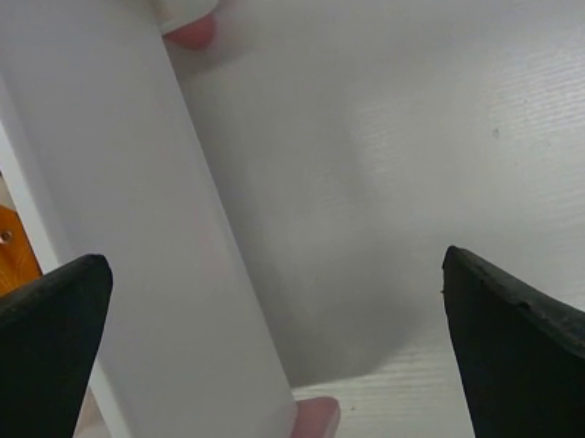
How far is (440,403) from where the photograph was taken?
14.57 inches

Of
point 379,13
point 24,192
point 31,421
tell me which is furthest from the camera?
point 379,13

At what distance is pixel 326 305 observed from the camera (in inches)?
15.33

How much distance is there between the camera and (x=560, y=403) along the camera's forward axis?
85 millimetres

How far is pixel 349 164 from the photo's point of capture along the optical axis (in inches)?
14.79

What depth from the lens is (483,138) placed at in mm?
348

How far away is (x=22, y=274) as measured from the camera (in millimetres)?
312

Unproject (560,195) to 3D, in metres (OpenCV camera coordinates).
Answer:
(0.157, -0.014, 0.337)

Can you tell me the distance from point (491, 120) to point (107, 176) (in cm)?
23.4

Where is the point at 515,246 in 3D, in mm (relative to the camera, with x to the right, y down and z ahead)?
(134, 17, 347)

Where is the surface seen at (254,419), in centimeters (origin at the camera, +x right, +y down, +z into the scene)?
(-1.7, 9.0, 26.3)

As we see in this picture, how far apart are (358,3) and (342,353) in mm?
229

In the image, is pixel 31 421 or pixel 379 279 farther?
pixel 379 279

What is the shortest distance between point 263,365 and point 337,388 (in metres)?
0.120

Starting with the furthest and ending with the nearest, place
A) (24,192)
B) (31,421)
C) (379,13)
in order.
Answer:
(379,13), (24,192), (31,421)

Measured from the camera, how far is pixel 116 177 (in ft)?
0.712

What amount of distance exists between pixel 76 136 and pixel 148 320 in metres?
0.070

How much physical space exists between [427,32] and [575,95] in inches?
3.71

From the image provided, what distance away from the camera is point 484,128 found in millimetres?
347

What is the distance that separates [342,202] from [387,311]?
7.6 cm

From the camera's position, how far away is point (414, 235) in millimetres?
366

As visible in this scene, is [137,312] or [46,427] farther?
[137,312]

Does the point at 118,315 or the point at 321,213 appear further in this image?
the point at 321,213
